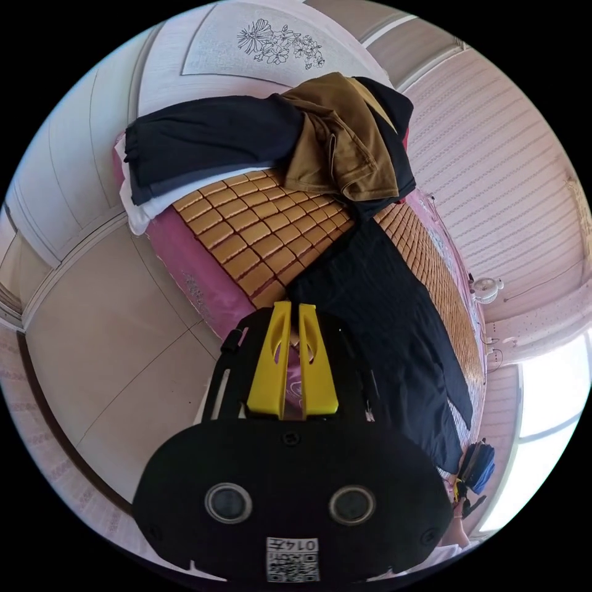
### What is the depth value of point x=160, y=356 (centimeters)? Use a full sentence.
The distance between the lens and point x=160, y=356 is 47.7 cm.

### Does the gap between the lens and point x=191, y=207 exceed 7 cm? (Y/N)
Y

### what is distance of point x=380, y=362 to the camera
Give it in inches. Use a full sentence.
The distance between the lens and point x=380, y=362 is 9.1 in.

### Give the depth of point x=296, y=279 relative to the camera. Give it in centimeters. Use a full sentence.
Seen from the camera, point x=296, y=279 lies at a depth of 20.6 cm.

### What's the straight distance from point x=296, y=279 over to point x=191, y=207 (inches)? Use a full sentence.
From point x=296, y=279 to point x=191, y=207 it is 6.4 in.

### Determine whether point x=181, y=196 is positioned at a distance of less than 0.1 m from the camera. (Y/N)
N

